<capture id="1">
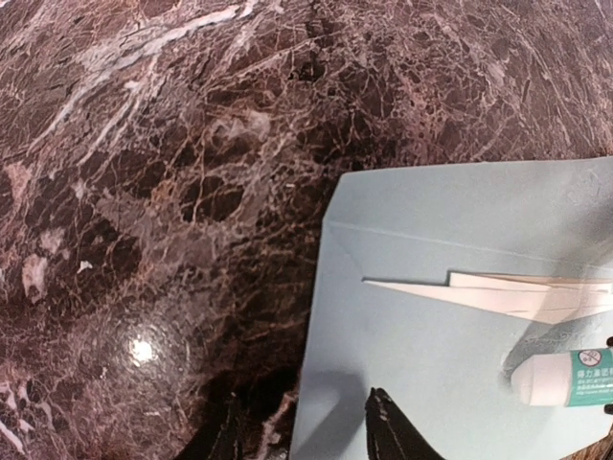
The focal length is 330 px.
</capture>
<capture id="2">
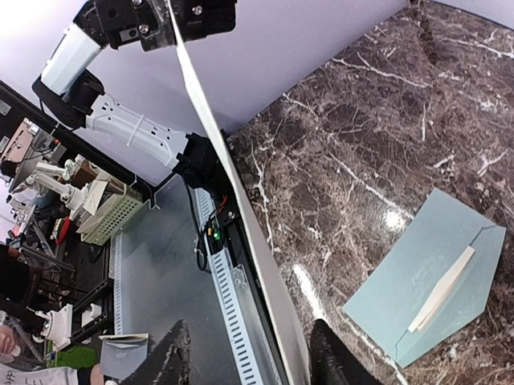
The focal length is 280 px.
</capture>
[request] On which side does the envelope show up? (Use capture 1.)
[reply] right
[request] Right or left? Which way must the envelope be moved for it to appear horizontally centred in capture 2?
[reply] left
